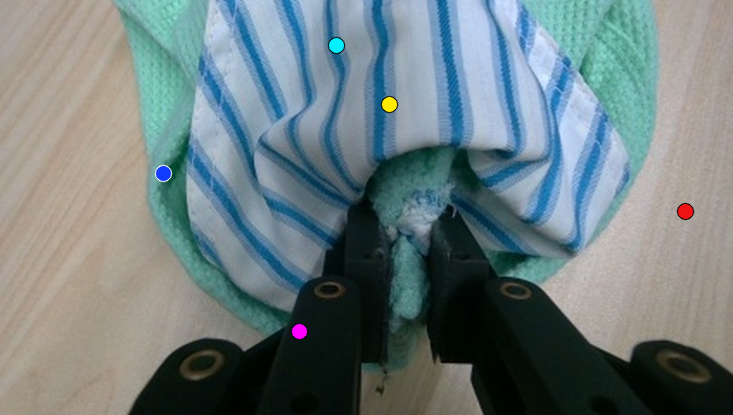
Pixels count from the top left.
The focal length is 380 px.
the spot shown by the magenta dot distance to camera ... 6.0 cm.
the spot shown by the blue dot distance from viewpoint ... 9.4 cm.
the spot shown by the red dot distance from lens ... 11.2 cm.
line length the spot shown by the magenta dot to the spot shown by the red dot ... 12.1 cm.
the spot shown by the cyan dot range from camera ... 8.0 cm.
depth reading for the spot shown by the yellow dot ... 7.1 cm.
